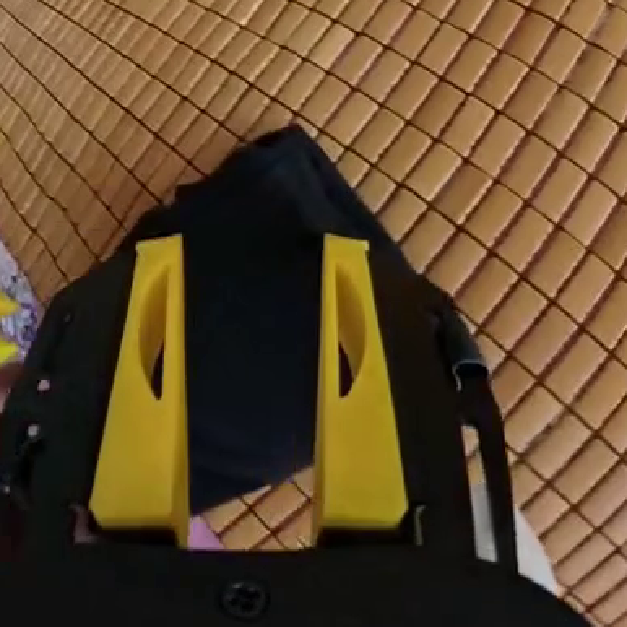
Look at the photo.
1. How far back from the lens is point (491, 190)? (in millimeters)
308
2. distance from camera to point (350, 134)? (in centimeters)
34.0
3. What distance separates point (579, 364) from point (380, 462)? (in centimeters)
27.9
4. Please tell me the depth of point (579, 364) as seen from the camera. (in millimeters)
291
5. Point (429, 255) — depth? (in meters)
0.323
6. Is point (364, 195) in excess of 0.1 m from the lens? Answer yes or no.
Yes.
